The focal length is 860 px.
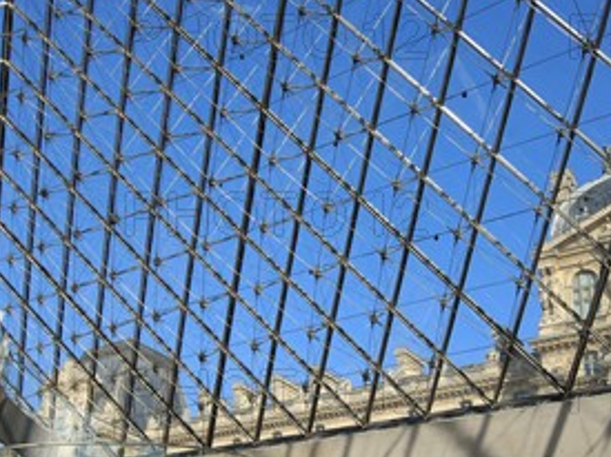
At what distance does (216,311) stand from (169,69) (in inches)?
258

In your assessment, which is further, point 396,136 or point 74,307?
point 74,307

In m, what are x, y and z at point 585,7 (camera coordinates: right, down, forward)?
(4.97, -3.91, 15.32)

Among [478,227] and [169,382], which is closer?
[478,227]

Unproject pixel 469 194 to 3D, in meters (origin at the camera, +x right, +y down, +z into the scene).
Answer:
(3.51, -0.73, 18.29)

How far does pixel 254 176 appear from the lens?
21106 mm

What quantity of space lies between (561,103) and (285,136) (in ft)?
22.4

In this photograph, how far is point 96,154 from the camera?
24.2m

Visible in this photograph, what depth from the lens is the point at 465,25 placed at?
55.2ft

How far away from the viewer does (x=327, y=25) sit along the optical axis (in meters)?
19.0

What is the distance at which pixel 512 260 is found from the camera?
699 inches

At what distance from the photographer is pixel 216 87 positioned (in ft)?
70.1

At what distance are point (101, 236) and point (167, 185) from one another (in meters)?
3.33

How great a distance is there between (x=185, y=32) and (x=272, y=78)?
8.90 feet

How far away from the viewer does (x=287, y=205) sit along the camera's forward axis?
834 inches

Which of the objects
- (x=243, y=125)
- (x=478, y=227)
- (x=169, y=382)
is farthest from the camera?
(x=169, y=382)

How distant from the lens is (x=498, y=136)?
56.2 ft

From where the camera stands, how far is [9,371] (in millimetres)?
19171

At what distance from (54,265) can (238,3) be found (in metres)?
11.6

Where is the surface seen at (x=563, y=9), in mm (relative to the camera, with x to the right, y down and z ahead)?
(4657, -3939, 15600)

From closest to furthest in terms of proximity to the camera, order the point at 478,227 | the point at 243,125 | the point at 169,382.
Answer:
the point at 478,227, the point at 243,125, the point at 169,382

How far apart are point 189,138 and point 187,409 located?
8.34m
